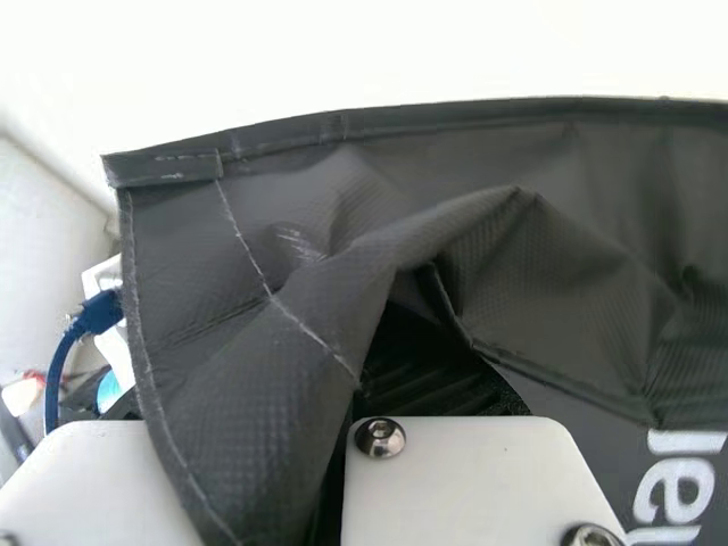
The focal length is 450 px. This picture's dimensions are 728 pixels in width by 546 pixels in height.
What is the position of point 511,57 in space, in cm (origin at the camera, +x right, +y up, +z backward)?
(19.3, 28.4, -58.5)

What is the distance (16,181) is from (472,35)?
2.936ft

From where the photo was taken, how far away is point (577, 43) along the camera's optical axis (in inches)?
21.51

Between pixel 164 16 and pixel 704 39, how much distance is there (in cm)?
68.2

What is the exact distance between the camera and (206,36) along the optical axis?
0.637 metres

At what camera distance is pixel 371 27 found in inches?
23.22

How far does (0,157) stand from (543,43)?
97.1 centimetres

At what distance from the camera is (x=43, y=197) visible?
93.0cm

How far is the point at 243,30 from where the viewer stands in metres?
0.625

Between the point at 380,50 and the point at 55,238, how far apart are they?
815mm

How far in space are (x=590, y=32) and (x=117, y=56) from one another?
26.83 inches

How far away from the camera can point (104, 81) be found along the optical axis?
747 mm

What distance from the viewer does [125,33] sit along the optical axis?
0.655 m

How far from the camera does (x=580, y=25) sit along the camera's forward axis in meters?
0.521

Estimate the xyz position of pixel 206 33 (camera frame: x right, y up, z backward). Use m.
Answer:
(-0.226, 0.341, -0.632)

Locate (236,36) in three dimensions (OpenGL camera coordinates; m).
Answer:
(-0.183, 0.335, -0.631)

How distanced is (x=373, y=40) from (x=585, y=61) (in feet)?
0.906

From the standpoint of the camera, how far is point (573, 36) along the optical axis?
53.9cm
